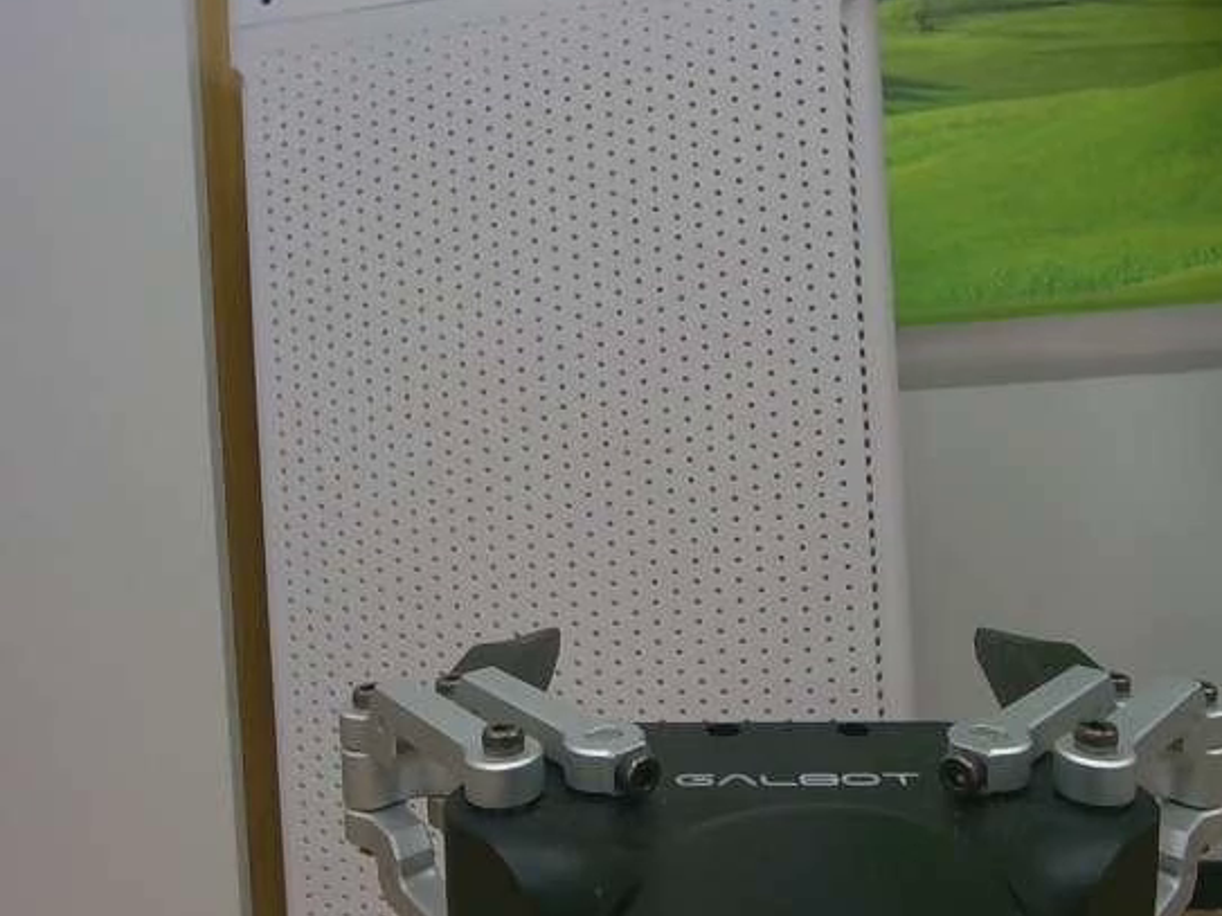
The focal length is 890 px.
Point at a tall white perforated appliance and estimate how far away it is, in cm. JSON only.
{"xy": [572, 259], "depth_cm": 70.4}
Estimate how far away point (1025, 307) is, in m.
1.14
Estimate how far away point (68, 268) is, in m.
0.81
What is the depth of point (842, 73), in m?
0.67
